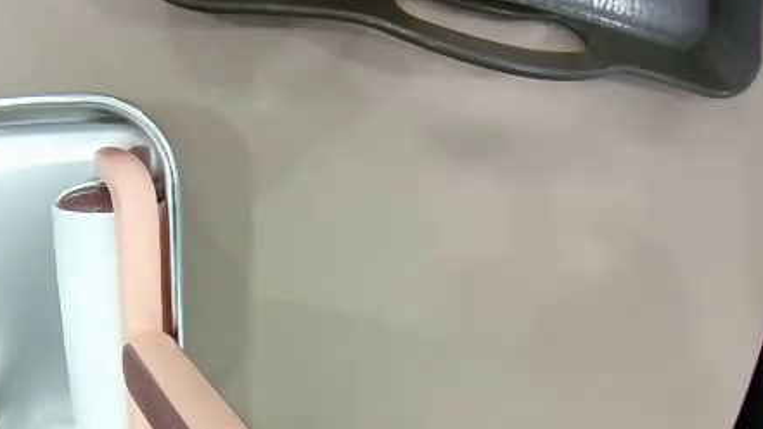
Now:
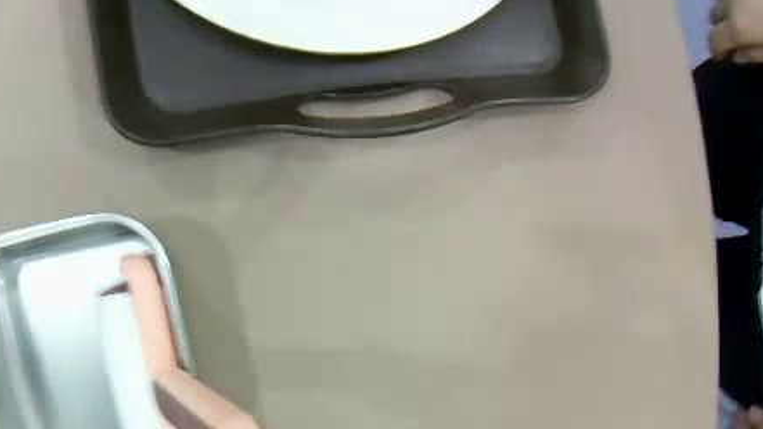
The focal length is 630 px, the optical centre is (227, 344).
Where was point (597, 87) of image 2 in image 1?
[740, 89]
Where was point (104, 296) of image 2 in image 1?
[74, 210]
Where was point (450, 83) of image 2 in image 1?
[584, 28]
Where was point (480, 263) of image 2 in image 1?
[551, 250]
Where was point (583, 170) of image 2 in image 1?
[686, 174]
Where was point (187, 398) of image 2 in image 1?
[198, 419]
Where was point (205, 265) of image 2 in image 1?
[214, 178]
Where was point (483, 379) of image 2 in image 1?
[515, 382]
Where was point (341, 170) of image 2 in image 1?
[423, 94]
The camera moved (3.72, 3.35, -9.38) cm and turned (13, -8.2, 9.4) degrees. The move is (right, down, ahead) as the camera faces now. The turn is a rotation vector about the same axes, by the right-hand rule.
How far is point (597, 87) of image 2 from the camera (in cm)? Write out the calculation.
In image 1: (740, 89)
Lens distortion: too large to triangulate
Depth ≈ 28.5 cm
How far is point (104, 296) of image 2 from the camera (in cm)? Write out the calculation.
In image 1: (74, 210)
Lens distortion: small
Without the rotation = (74, 210) rotated by (-13, 8.2, -9.4) degrees = (161, 374)
Parallax in y = 374 - 296 = 78 px
Pixels from centre = 374 - 344 = 30 px
Depth = (focal length * move down - pixels from centre * move ahead) / parallax = (630 * 3.35 - 30 * (-9.38)) / 78 = (2110.5 - (-281.4)) / 78 = 2391.9 / 78 = 30.7 cm
